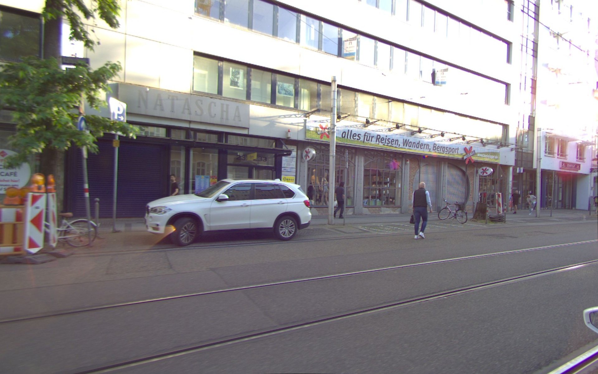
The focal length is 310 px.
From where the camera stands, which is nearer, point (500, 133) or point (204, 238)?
point (204, 238)

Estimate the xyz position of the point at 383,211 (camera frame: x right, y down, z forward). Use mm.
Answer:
(4761, 1257, 17783)

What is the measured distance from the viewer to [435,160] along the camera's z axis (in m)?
21.3

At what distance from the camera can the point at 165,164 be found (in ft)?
40.8

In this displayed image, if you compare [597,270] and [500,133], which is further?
[500,133]

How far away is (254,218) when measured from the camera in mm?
8702

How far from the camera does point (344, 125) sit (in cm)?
1623

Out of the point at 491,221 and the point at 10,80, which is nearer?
the point at 10,80

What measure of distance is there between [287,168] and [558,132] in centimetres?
2857

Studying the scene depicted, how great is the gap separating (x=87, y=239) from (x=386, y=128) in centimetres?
1519

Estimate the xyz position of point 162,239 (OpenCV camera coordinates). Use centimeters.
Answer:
(-366, 128, 805)

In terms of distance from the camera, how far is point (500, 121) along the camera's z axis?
23778 millimetres

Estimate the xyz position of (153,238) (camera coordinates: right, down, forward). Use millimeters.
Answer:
(-3988, 1269, 8244)

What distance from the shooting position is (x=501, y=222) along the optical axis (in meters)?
15.1

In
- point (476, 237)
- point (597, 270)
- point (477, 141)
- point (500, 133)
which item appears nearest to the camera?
point (597, 270)

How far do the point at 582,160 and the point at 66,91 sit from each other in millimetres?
42105

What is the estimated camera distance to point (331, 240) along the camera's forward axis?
8.75 metres

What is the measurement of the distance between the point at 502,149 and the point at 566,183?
16.0 m

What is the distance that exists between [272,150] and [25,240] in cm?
964

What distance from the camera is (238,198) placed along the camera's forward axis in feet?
28.0

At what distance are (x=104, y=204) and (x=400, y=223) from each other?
11.8 m

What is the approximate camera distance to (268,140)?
15.5m

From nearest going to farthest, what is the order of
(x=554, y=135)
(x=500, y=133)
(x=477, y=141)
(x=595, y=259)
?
1. (x=595, y=259)
2. (x=477, y=141)
3. (x=500, y=133)
4. (x=554, y=135)
